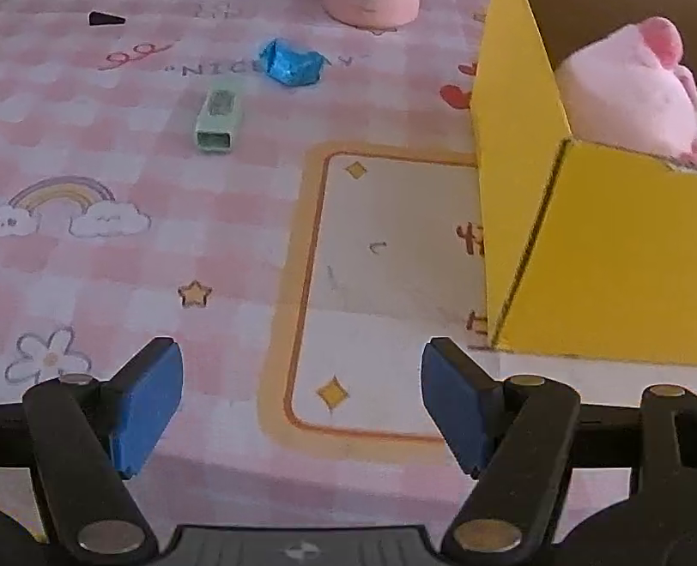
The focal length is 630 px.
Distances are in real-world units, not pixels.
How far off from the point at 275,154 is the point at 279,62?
9.3 cm

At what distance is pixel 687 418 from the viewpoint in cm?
8.4

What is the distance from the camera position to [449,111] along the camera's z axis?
443 mm

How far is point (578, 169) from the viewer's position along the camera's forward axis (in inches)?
8.62

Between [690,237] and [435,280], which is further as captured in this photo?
[435,280]

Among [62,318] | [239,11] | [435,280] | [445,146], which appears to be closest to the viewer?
[62,318]

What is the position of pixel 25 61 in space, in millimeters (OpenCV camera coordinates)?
(-267, -178, 459)

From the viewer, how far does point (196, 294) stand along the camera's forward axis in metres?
0.311

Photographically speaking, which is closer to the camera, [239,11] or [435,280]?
[435,280]

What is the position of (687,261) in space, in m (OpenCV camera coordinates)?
(0.144, -0.005, 0.246)

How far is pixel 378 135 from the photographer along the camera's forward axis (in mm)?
414

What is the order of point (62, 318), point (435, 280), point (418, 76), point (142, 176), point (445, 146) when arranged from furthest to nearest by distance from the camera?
point (418, 76) > point (445, 146) > point (142, 176) > point (435, 280) > point (62, 318)

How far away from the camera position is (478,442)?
3.98 inches

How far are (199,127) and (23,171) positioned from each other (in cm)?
11.8

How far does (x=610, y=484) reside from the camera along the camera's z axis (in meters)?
0.243

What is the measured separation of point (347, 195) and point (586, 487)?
211 millimetres

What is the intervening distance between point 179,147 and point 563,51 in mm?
266

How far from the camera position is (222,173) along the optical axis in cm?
37.7

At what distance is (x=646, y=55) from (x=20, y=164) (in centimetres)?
36.2

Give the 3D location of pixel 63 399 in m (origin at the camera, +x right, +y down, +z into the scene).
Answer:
(-0.041, 0.018, 0.087)

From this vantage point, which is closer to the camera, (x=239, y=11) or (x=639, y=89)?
(x=639, y=89)

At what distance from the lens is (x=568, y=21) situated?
386mm

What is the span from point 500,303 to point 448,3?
16.29 inches
